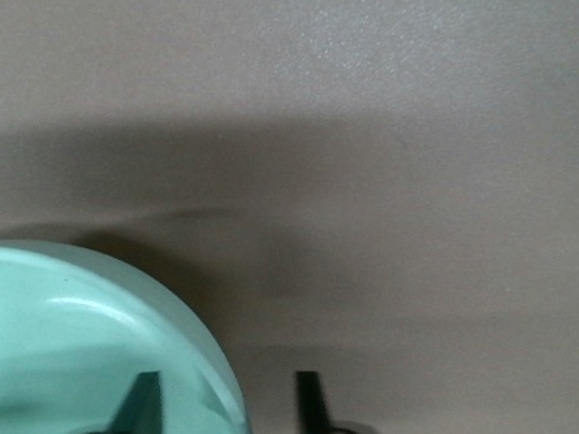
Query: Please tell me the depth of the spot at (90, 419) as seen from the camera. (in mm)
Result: approx. 173 mm
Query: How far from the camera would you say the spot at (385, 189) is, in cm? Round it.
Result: approx. 16 cm
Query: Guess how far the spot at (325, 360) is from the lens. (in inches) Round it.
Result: approx. 7 in
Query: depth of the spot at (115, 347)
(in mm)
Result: approx. 165 mm
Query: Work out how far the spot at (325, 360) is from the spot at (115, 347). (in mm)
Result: approx. 71 mm
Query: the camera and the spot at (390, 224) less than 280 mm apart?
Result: yes
